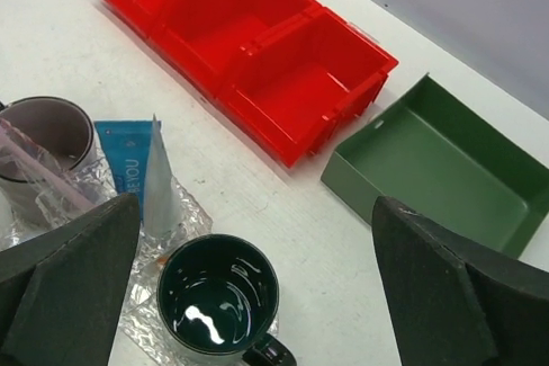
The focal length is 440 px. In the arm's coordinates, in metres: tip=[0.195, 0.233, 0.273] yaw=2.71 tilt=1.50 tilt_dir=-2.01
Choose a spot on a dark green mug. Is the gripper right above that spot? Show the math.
Dark green mug: at (218, 283)
Where the gripper would land: (210, 363)
Error right in the picture ≈ 0.002 m
Error up in the picture ≈ 0.063 m
Picture right, in the arm's axes = (cos(yaw), sin(yaw)) = (cos(2.71), sin(2.71)) = (-0.908, 0.418)
Picture up, in the arm's axes = (-sin(yaw), cos(yaw)) = (-0.418, -0.908)
Move = error right × picture right + error up × picture up = 0.002 × (-0.908, 0.418) + 0.063 × (-0.418, -0.908) = (-0.028, -0.056) m
Goal = tip + move = (0.195, 0.233) + (-0.028, -0.056) = (0.167, 0.177) m
Distance to move = √((-0.028)² + (-0.056)²) = 0.063 m
Lined up (within 0.02 m)? 0.063 ≥ 0.02, so no
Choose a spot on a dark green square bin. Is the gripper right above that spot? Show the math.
Dark green square bin: at (426, 153)
Where the gripper would land: (210, 363)
Error right in the picture ≈ 0.249 m
Error up in the picture ≈ 0.244 m
Picture right, in the arm's axes = (cos(yaw), sin(yaw)) = (cos(2.71), sin(2.71)) = (-0.908, 0.418)
Picture up, in the arm's axes = (-sin(yaw), cos(yaw)) = (-0.418, -0.908)
Move = error right × picture right + error up × picture up = 0.249 × (-0.908, 0.418) + 0.244 × (-0.418, -0.908) = (-0.328, -0.117) m
Goal = tip + move = (0.195, 0.233) + (-0.328, -0.117) = (-0.133, 0.116) m
Distance to move = √((-0.328)² + (-0.117)²) = 0.348 m
Lined up (within 0.02 m)? 0.348 ≥ 0.02, so no
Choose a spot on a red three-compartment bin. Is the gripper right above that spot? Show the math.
Red three-compartment bin: at (281, 65)
Where the gripper would land: (210, 363)
Error right in the picture ≈ 0.061 m
Error up in the picture ≈ 0.333 m
Picture right, in the arm's axes = (cos(yaw), sin(yaw)) = (cos(2.71), sin(2.71)) = (-0.908, 0.418)
Picture up, in the arm's axes = (-sin(yaw), cos(yaw)) = (-0.418, -0.908)
Move = error right × picture right + error up × picture up = 0.061 × (-0.908, 0.418) + 0.333 × (-0.418, -0.908) = (-0.195, -0.277) m
Goal = tip + move = (0.195, 0.233) + (-0.195, -0.277) = (0.000, -0.044) m
Distance to move = √((-0.195)² + (-0.277)²) = 0.339 m
Lined up (within 0.02 m)? 0.339 ≥ 0.02, so no
